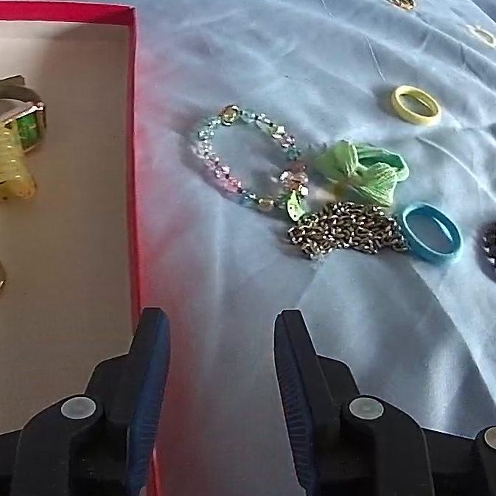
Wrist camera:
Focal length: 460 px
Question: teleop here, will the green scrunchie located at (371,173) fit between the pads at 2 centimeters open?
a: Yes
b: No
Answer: b

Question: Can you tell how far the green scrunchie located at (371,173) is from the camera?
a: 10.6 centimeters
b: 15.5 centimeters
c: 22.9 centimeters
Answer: c

